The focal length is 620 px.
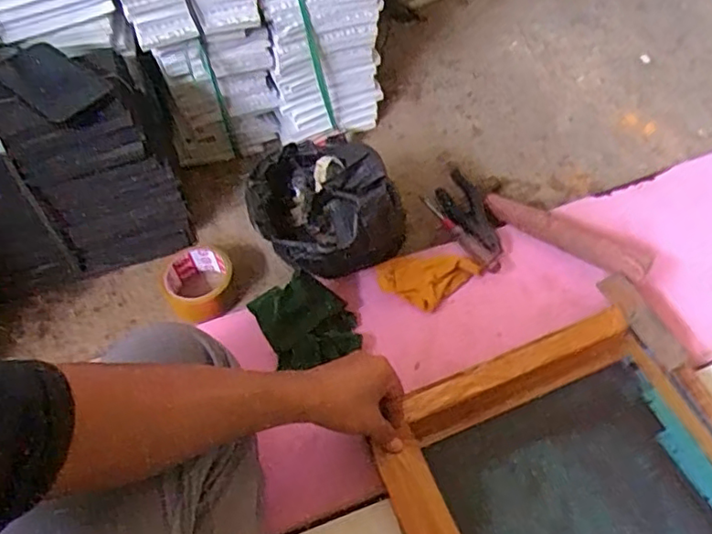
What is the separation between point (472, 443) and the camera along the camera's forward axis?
0.674 metres

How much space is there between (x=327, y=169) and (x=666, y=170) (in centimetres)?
49.3

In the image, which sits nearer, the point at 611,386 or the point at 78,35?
the point at 611,386

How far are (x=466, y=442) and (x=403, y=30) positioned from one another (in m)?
0.716

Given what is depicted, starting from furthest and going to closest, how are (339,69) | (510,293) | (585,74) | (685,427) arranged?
(585,74)
(339,69)
(510,293)
(685,427)

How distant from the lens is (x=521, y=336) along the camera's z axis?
28.59 inches

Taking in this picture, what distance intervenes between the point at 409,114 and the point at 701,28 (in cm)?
53.9

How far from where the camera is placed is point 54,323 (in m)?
0.785

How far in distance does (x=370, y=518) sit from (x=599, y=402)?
0.917 ft

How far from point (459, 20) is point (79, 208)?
720mm

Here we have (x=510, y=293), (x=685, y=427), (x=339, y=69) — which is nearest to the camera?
(x=685, y=427)

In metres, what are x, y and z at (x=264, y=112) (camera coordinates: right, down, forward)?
(-0.134, -0.227, 0.907)

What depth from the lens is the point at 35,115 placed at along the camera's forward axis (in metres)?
0.675

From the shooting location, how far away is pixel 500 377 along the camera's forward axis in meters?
0.678

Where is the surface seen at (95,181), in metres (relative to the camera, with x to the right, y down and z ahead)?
(-0.311, -0.102, 0.739)

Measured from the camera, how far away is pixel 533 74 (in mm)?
1021

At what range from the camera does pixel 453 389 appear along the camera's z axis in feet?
2.201

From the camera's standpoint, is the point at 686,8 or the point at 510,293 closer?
the point at 510,293

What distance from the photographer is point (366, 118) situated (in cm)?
95.2

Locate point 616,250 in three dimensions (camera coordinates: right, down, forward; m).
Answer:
(0.314, -0.020, 0.737)

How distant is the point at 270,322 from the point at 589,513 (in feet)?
1.335

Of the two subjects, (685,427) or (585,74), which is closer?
(685,427)

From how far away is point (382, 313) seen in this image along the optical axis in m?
0.762
